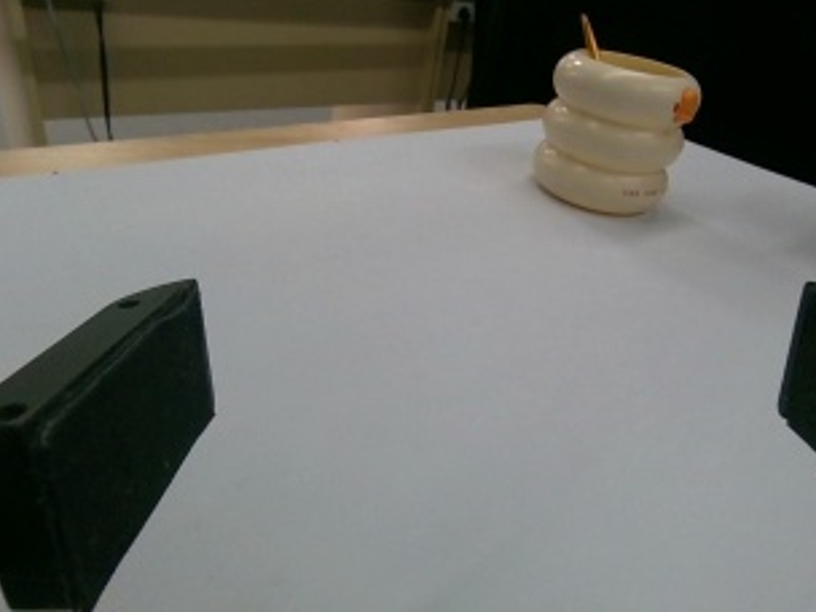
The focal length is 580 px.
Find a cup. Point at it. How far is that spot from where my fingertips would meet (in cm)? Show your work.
Where the fingertips would meet: at (486, 300), depth ≈ 11.2 cm
Cup: at (626, 103), depth ≈ 38.1 cm
Ahead = object depth − fingertip depth = 38.1 − 11.2 = 26.9 cm
Right of the fingertips ≈ 11.6 cm
Down from the fingertips ≈ -12.4 cm
Distance = √(ahead² + right² + down²) = √(26.9² + 11.6² + (-12.4)²) = 31.8 cm
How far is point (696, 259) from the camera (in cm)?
38.7
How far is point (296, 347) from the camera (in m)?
0.244
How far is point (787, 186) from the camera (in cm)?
55.2
